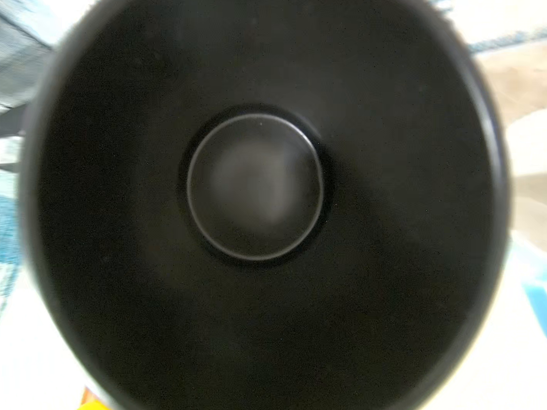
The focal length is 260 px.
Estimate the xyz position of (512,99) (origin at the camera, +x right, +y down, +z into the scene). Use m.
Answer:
(0.217, -0.091, 0.251)

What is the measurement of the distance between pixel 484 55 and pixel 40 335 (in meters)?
0.753

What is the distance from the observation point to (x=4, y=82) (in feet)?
1.449

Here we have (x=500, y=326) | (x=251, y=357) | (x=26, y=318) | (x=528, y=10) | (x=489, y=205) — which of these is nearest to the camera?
(x=489, y=205)

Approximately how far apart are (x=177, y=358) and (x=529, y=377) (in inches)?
9.93

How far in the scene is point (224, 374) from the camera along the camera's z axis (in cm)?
7.4

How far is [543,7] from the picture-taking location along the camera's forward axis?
0.251 metres

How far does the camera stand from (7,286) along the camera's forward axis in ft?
1.897

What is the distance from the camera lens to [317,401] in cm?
6.7

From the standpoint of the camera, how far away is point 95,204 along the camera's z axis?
6.8cm

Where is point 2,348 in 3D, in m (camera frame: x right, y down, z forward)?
(-0.543, 0.268, 0.489)

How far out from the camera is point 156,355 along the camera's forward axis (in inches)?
2.64

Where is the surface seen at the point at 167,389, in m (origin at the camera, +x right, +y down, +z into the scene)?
(-0.025, 0.040, 0.060)

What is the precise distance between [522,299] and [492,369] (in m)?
0.053

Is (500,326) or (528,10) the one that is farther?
(528,10)

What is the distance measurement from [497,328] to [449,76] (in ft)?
0.754

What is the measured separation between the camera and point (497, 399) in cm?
20.2

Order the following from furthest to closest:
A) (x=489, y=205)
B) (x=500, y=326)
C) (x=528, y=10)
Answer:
(x=528, y=10)
(x=500, y=326)
(x=489, y=205)

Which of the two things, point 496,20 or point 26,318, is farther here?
point 26,318

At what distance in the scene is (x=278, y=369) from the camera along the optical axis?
0.079 meters

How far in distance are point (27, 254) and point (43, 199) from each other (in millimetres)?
11

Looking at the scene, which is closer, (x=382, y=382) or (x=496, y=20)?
(x=382, y=382)
